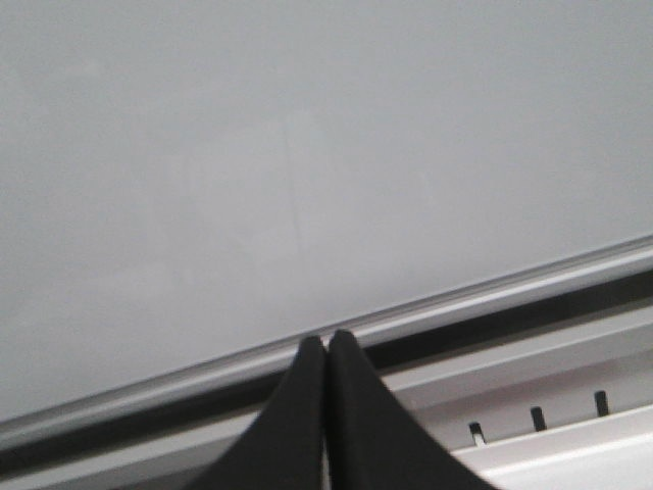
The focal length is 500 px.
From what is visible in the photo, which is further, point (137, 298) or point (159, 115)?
point (137, 298)

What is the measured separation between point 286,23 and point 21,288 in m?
0.203

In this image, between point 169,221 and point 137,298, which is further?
point 137,298

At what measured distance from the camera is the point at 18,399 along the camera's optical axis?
12.47 inches

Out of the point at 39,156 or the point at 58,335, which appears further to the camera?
the point at 58,335

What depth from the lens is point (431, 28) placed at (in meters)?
0.217

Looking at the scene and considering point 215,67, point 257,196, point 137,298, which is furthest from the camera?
point 137,298

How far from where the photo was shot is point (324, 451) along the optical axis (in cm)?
9.3

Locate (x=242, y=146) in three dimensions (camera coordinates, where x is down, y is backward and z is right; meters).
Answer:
(-0.042, -0.241, -0.043)

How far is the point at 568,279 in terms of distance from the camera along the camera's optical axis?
0.269m

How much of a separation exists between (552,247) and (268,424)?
0.229 metres

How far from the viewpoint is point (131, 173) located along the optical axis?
0.812ft

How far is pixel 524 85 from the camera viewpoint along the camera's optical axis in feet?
0.748

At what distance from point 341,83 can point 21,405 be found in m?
0.282

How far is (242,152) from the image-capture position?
24.3 cm

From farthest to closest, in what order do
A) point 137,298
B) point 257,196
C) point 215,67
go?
point 137,298 → point 257,196 → point 215,67

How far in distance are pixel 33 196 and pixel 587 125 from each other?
0.272m

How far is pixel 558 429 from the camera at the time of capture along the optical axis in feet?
1.089

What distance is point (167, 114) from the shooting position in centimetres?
23.4

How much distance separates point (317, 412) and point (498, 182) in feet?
0.647

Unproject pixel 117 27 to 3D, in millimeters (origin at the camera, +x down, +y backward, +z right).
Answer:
(-89, -217, -92)

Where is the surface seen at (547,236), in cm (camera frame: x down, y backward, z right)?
(0.1, -26.3, 11.3)

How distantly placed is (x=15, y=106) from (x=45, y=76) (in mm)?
22
